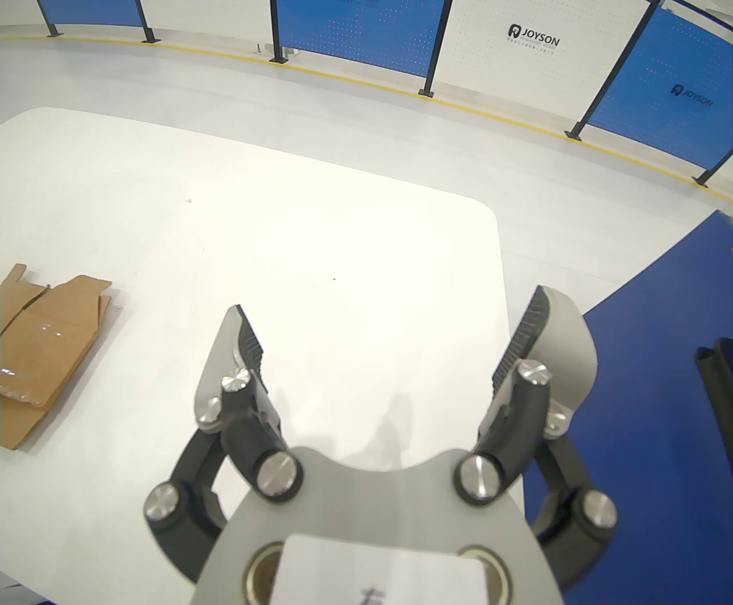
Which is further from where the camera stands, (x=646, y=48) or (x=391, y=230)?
(x=646, y=48)

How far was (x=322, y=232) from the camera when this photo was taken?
15.94 inches

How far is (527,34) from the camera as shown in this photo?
207.2 centimetres

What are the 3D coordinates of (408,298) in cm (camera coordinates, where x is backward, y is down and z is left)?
(-35.9, 1.1, -4.5)

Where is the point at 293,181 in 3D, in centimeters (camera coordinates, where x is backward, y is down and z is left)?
(-46.7, -18.7, 13.8)

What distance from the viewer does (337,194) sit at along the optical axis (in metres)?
0.47

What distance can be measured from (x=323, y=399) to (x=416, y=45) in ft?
10.02

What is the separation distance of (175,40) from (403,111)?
2.65 meters

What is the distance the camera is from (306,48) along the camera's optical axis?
2.53 m

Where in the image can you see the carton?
(43, 343)

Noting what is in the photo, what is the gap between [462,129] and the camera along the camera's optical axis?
7.615ft

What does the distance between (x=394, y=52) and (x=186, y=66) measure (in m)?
1.91

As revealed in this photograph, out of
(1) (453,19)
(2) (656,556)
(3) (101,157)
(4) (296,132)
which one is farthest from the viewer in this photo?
(1) (453,19)

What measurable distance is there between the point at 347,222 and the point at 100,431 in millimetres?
369

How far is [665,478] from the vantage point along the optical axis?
0.21 metres

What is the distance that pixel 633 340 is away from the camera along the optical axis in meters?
0.28

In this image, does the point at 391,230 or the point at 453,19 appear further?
the point at 453,19

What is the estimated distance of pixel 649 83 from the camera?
2073 millimetres
